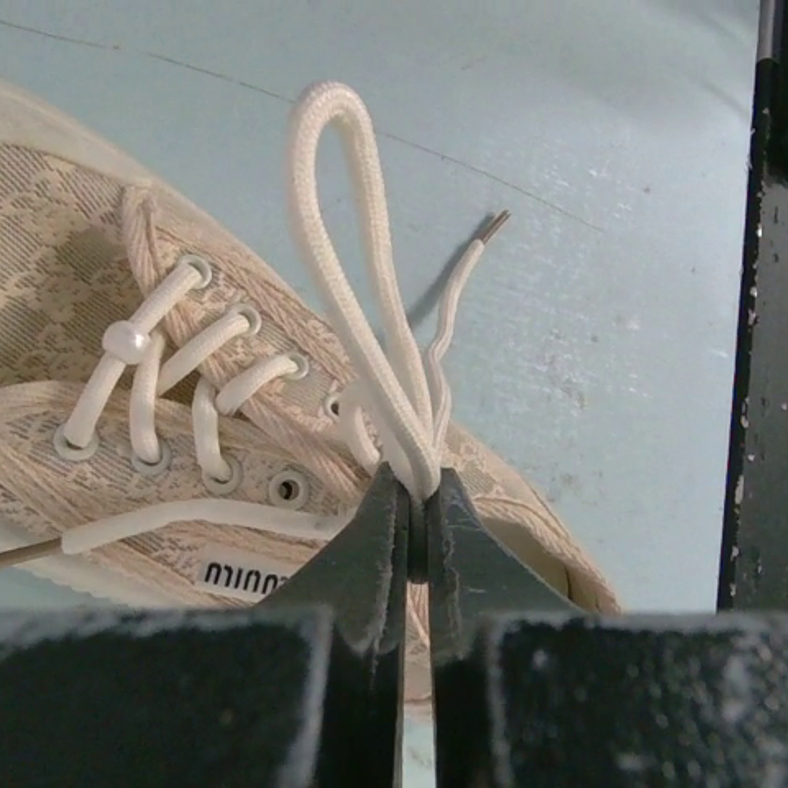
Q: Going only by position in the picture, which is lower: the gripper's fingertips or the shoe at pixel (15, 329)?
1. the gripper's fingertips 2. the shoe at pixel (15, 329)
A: 1.
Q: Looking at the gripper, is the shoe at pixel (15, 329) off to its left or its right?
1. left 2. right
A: 1.
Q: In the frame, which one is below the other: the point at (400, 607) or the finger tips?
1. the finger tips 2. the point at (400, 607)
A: 2.
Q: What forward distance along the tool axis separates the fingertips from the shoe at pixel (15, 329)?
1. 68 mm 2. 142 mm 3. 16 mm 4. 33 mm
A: 4.
